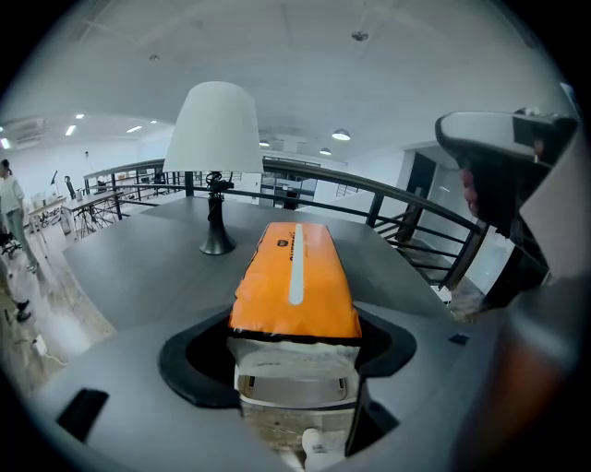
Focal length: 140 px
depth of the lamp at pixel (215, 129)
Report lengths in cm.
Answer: roughly 17.2 centimeters
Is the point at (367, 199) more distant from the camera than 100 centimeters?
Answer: yes
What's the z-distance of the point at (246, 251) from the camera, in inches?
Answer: roughly 14.1 inches
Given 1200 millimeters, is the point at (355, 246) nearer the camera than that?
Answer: yes
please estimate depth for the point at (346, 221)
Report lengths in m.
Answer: roughly 0.795 meters
